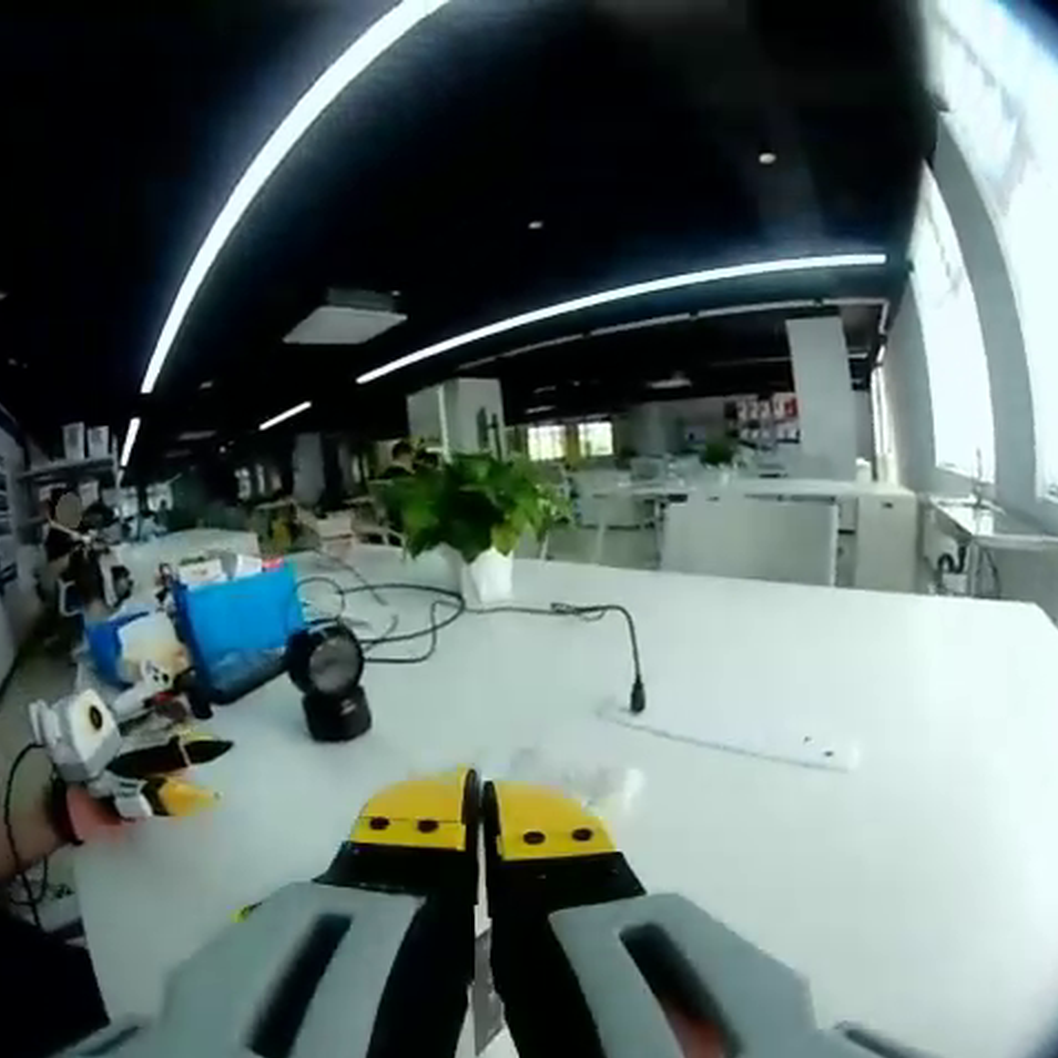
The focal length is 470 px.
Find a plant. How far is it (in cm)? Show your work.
Location: (471, 504)
Endpoints: (407, 535), (540, 479)
Size in pixels = sqrt((540 - 407)^2 + (535 - 479)^2) = 144 px
Physical size: about 28.6 cm
Distance from the camera = focal length * physical size / size in pixels = 470 * 28.6 / 144 = 93.3 cm
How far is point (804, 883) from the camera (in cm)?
21.5
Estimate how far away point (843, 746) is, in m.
0.347
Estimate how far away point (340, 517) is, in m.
1.443
